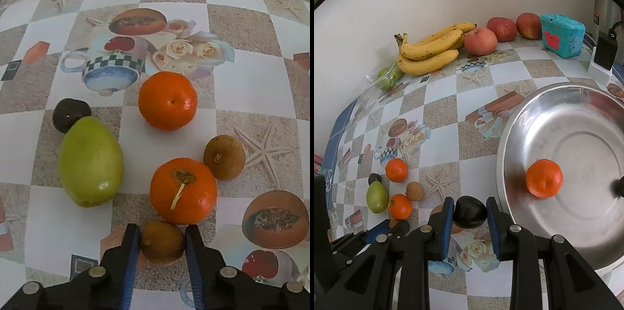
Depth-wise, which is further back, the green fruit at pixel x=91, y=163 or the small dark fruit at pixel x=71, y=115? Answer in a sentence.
The small dark fruit is the farther one.
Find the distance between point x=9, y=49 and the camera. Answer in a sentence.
Point x=9, y=49 sits about 0.193 meters away.
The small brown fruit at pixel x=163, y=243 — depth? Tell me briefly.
0.112 meters.
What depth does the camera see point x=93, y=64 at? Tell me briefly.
Around 0.173 meters.
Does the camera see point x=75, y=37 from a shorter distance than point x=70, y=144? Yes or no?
No
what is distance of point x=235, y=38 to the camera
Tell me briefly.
Looks like 0.170 meters.
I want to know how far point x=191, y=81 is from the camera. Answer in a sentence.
The camera is 0.161 meters from point x=191, y=81.
